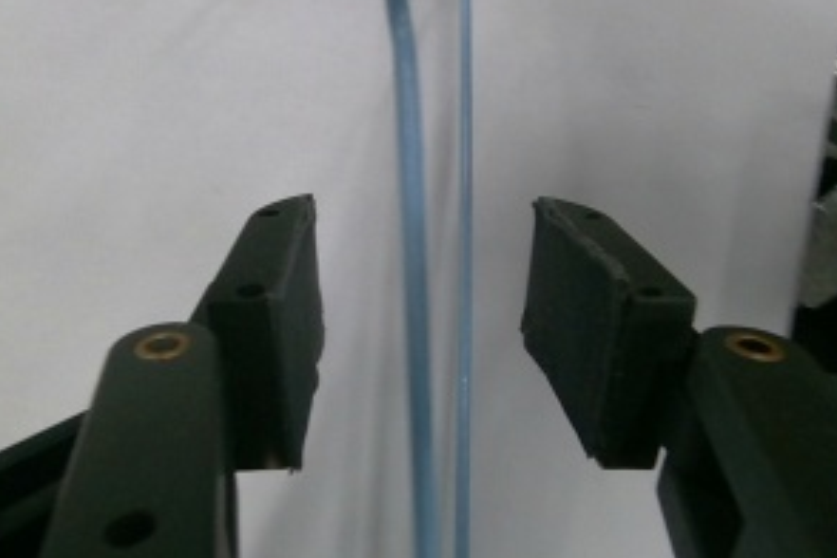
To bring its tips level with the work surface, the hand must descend 0.102 m.
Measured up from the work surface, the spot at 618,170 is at 0.000 m.
